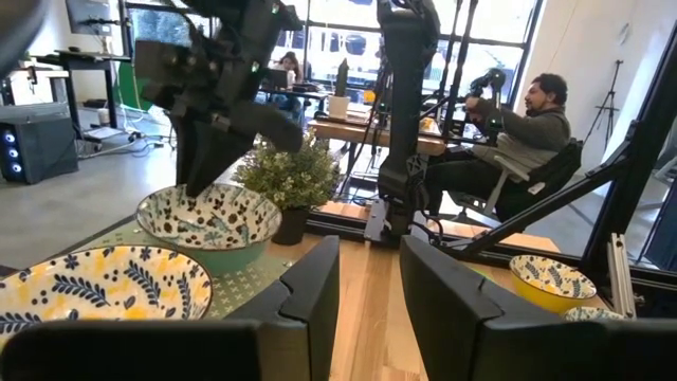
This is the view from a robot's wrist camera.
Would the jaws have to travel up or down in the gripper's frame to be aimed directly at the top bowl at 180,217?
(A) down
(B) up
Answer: A
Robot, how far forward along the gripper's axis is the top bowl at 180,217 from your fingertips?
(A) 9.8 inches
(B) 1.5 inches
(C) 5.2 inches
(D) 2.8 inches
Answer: A
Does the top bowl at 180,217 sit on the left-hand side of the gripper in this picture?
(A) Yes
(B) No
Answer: A
